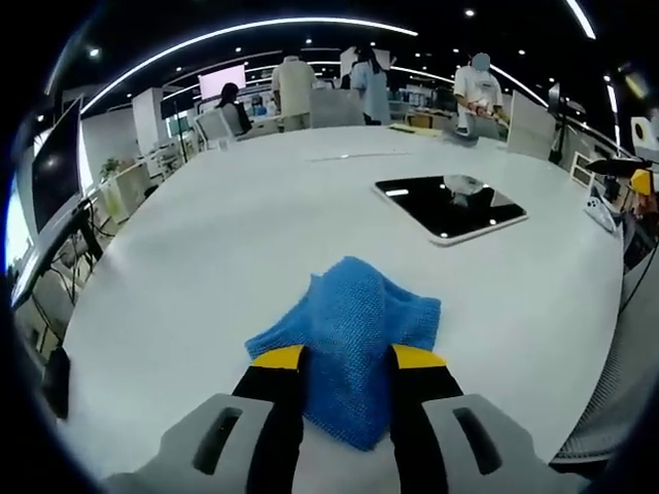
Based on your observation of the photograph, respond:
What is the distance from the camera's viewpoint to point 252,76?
439.1 cm

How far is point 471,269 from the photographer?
0.185m

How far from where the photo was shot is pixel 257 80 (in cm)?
450.6

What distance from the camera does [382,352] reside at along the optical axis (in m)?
0.103

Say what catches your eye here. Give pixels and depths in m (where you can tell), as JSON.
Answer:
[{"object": "monitor", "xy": [57, 170]}, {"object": "white controller", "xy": [600, 213]}, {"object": "white table", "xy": [227, 238], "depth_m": 0.238}, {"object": "crumpled blue cleaning cloth", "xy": [350, 330], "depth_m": 0.107}, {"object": "mirror", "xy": [450, 207]}]

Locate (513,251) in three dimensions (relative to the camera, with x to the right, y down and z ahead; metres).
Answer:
(0.206, 0.000, 0.201)

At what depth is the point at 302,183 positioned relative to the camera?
35.2 cm

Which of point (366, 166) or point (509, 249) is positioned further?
point (366, 166)

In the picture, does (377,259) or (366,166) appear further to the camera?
(366,166)

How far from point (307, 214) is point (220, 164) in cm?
47.7

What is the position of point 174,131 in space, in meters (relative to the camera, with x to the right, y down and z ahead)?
(-3.012, -2.178, 2.608)

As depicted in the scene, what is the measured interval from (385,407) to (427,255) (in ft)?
0.496

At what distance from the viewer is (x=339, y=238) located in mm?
228

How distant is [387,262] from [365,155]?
1.236 ft

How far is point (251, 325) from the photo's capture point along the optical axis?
14.8 cm

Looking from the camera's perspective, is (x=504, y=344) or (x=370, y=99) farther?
(x=370, y=99)

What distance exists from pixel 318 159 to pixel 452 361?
1.545 ft

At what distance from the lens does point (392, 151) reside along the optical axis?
52.1cm
